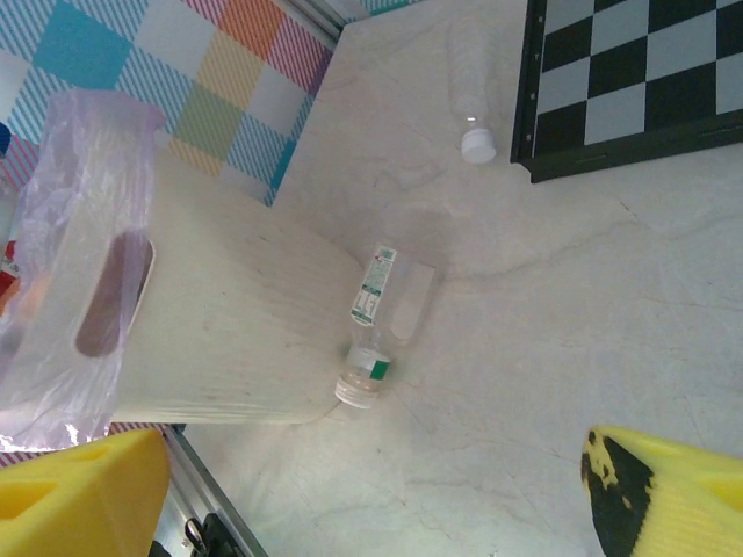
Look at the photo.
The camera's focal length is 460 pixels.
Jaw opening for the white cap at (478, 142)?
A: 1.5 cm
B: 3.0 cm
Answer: B
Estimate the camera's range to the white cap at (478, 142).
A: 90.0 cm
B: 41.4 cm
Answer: B
